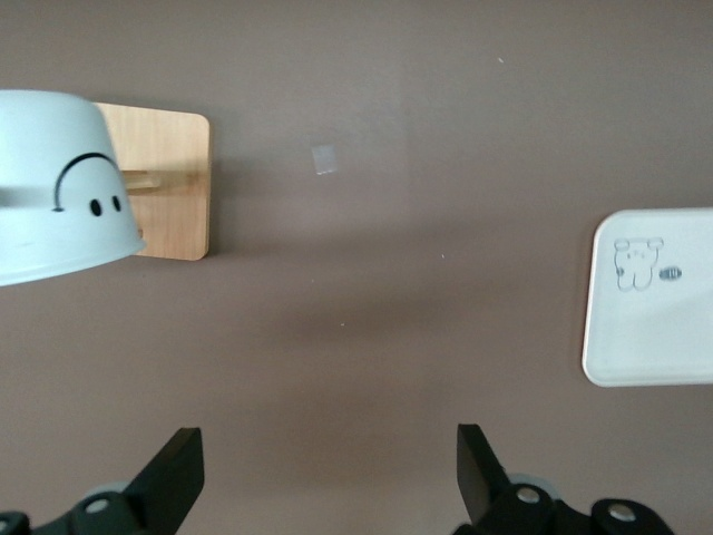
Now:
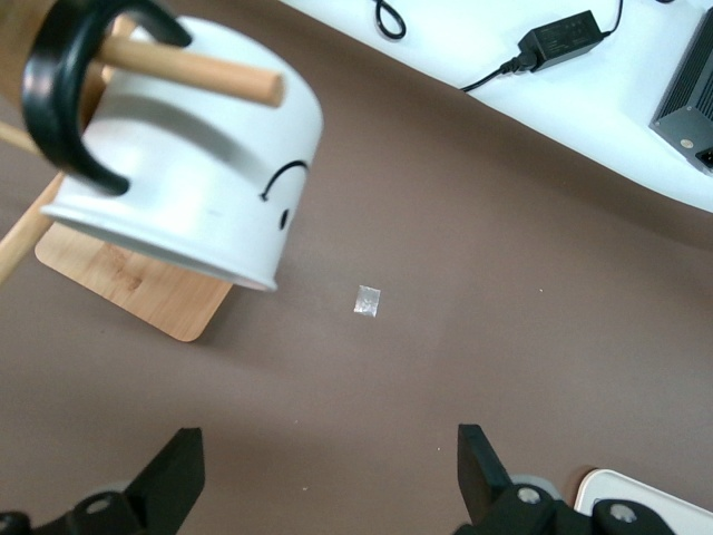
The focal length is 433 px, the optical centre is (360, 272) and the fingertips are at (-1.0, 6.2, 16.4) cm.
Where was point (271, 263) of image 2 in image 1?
[110, 242]
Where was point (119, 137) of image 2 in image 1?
out of view
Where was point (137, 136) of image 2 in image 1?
out of view
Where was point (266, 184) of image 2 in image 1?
[53, 199]
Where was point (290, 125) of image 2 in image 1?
[34, 143]
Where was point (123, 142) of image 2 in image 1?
out of view
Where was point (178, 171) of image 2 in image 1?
out of view
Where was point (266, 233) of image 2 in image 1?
[83, 229]
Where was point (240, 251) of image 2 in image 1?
[63, 256]
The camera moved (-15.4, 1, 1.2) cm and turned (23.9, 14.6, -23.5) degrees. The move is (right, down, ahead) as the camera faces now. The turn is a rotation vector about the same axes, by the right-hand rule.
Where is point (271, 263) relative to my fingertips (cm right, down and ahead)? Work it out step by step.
Same point in image 1: (110, 242)
Lens distortion: small
With the camera's turn undone = (110, 242) rotated by (-23.9, -14.6, 23.5) degrees = (-65, 288)
Parallax in x = -65 - 271 = -336 px
Pixels from centre = -65 - 360 = -425 px
Depth = (focal length · move right - pixels from centre · move ahead) / parallax = (433 · (-15.4) - (-425) · 1.2) / (-336) = (-6668.2 - (-510)) / (-336) = -6158.2 / (-336) = 18.3 cm
Right of the camera = (x - centre x) · depth / focal length = (271 - 360) · 18.3 / 433 = -3.8 cm
Down from the camera = (y - centre y) · depth / focal length = (263 - 272) · 18.3 / 433 = -0.4 cm
From the fingertips = (right, down, depth) - fingertips = (-3.8, -0.4, 18.3) - (-1.0, 6.2, 16.4) = (-2.8, -6.6, 1.9) cm
Between the fingers? no
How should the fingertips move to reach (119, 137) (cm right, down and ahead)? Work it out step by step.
Same point in image 1: out of view, so can't triangulate
Depth by eye ≈ 14.7 cm
Right of the camera = (x - centre x) · depth / focal length = (119 - 360) · 14.7 / 433 = -8.2 cm
Down from the camera = (y - centre y) · depth / focal length = (137 - 272) · 14.7 / 433 = -4.6 cm
From the fingertips = (right, down, depth) - fingertips = (-8.2, -4.6, 14.7) - (-1.0, 6.2, 16.4) = (-7.2, -10.8, -1.7) cm
Between the fingers? no
